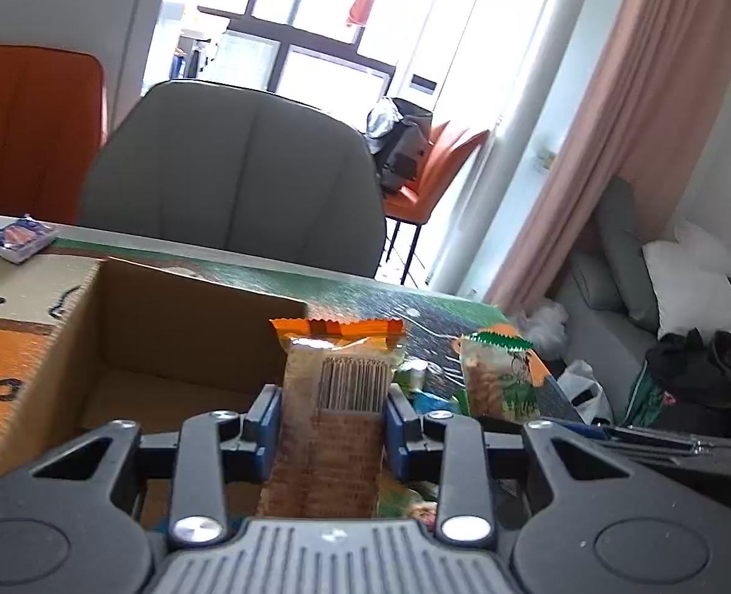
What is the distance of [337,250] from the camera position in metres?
0.725

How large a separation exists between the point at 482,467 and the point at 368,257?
25.67 inches

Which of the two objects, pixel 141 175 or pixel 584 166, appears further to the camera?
pixel 584 166

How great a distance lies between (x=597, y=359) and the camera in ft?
5.816

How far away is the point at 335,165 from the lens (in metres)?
0.718

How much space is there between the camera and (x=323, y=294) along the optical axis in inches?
21.48

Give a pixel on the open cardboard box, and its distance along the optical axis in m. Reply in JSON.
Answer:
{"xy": [165, 328], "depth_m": 0.313}

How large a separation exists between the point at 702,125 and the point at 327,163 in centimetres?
225.3

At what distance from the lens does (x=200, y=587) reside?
47mm

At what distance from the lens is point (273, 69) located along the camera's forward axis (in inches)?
113.43

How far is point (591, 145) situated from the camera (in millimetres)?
1692

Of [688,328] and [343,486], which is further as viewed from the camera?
[688,328]

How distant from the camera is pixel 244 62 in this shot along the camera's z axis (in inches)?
110.29

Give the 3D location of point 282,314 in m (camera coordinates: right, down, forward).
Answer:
(-0.059, 0.013, 0.324)

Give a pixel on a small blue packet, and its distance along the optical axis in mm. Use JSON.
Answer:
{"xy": [21, 238], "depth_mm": 386}

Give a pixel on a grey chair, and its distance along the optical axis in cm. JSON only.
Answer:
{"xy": [238, 187], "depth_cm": 70.7}

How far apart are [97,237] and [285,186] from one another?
0.325m

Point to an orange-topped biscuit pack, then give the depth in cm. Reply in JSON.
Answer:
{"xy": [334, 396], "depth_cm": 13.8}

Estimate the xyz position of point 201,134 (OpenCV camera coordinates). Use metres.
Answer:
(-0.251, -0.252, 0.647)

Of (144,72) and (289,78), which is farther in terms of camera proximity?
(289,78)

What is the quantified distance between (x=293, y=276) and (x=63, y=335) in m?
0.350
